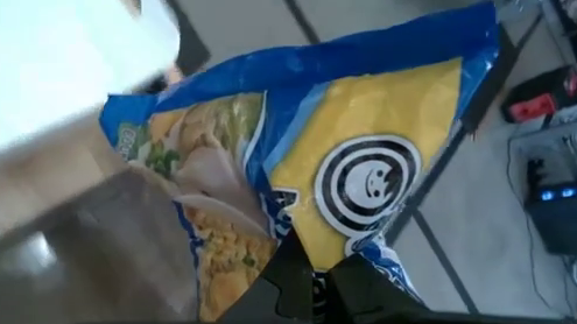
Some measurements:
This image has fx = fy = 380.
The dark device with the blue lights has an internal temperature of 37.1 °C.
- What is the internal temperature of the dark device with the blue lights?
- Its internal temperature is 37.1 °C.
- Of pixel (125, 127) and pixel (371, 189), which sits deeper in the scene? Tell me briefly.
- Pixel (125, 127) is deeper.
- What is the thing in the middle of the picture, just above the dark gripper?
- A blue and yellow food packet
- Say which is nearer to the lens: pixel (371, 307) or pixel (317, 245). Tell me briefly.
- Pixel (371, 307) is nearer the lens.
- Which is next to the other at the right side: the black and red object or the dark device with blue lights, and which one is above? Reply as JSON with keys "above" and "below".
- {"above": "black and red object", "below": "dark device with blue lights"}
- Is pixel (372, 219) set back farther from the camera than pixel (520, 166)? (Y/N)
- N
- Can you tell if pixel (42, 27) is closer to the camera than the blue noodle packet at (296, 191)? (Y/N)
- N
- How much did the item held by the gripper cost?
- I can't tell its price from the photo.
